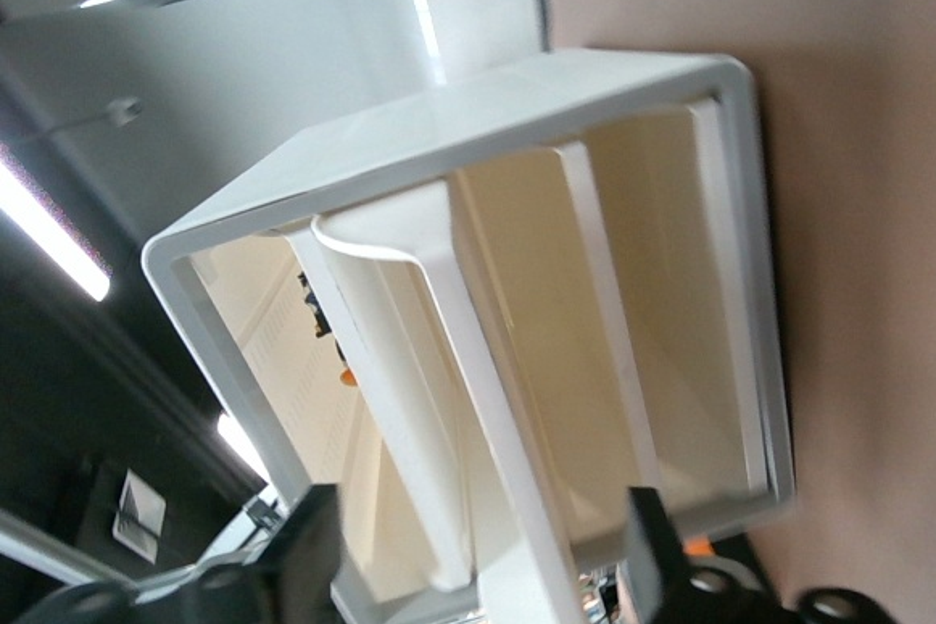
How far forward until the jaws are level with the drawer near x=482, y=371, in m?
Something like 0.079 metres.
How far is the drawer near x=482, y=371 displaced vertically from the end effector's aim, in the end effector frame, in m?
Offset is 0.026 metres up.
